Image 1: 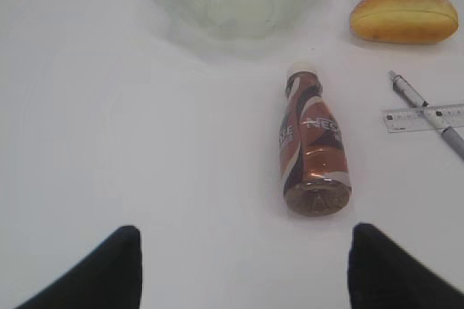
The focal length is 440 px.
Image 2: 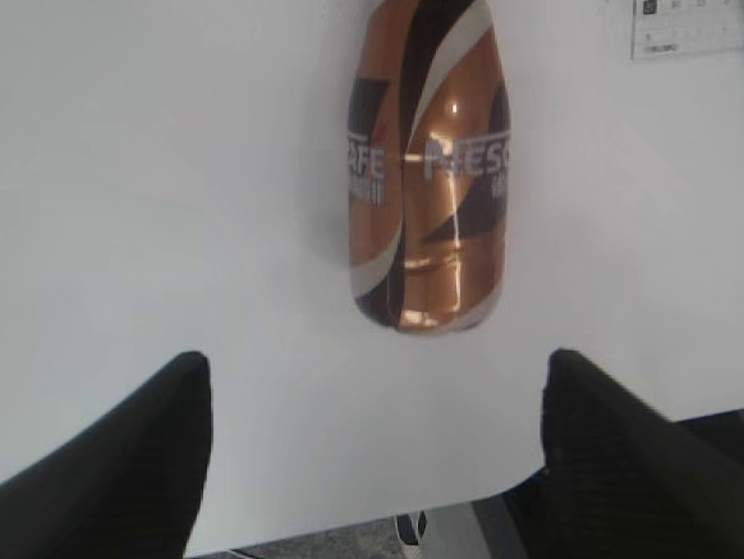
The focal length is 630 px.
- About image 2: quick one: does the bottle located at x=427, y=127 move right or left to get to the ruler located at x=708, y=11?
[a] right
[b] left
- a
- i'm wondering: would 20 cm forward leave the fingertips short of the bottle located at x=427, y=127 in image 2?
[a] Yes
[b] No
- b
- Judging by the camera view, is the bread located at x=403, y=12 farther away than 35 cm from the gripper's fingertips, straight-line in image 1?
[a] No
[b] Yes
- b
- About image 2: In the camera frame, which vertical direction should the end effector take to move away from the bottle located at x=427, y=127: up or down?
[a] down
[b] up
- a
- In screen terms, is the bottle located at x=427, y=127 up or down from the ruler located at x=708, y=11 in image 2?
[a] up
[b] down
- b
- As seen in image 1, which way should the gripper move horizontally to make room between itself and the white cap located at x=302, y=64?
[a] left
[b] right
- a
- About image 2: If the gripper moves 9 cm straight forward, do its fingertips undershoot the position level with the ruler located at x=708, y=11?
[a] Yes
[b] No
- a
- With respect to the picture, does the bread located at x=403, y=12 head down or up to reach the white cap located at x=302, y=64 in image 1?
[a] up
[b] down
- b
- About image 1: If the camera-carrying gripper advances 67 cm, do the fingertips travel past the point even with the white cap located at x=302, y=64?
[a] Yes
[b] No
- a
